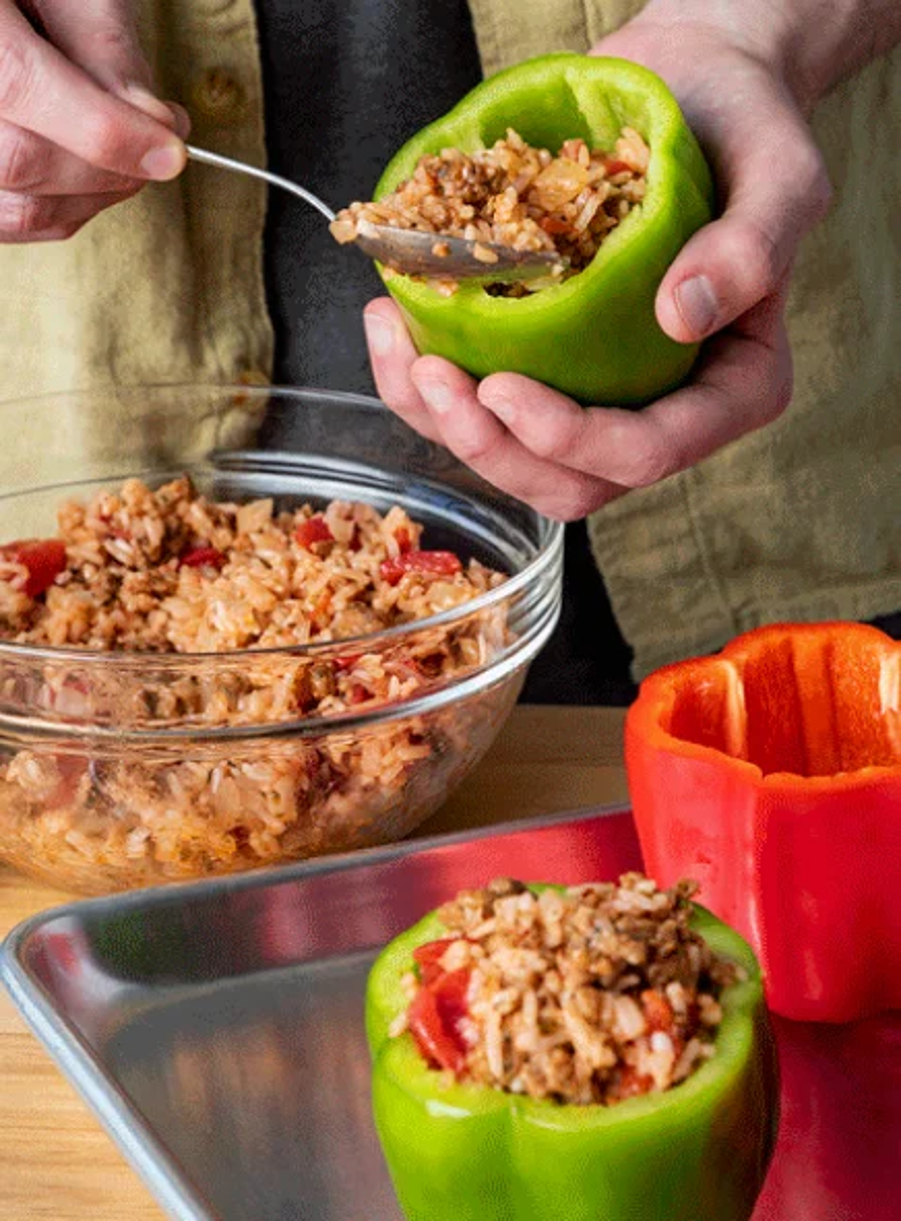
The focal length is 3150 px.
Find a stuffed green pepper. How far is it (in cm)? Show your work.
Location: (565, 203)
Edges: (552, 58), (552, 385)
Size in pixels = 385 - 58 = 327 px
Real size ≈ 8.6 cm
Depth = focal length · real size / size in pixels = 3150 · 8.6 / 327 = 82.8 cm
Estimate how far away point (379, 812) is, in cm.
85.8
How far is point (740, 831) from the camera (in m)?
0.79
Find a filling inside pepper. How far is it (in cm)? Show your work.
Location: (569, 990)
Edges: (412, 994), (738, 974)
Size in pixels = √((738 - 412)² + (994 - 974)²) = 327 px
Real size ≈ 7.1 cm
Depth = focal length · real size / size in pixels = 3150 · 7.1 / 327 = 68.4 cm
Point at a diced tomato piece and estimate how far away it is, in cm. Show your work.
Location: (441, 1021)
Edges: (439, 1067), (445, 974)
Size in pixels = √((445 - 439)² + (1067 - 974)²) = 93 px
Real size ≈ 2.1 cm
Depth = focal length · real size / size in pixels = 3150 · 2.1 / 93 = 71.1 cm
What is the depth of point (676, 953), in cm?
69.6
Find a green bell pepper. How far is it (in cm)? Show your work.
Location: (577, 1143)
Edges: (375, 1118), (775, 1122)
Size in pixels = √((775 - 375)² + (1122 - 1118)²) = 400 px
Real size ≈ 8.7 cm
Depth = focal length · real size / size in pixels = 3150 · 8.7 / 400 = 68.5 cm
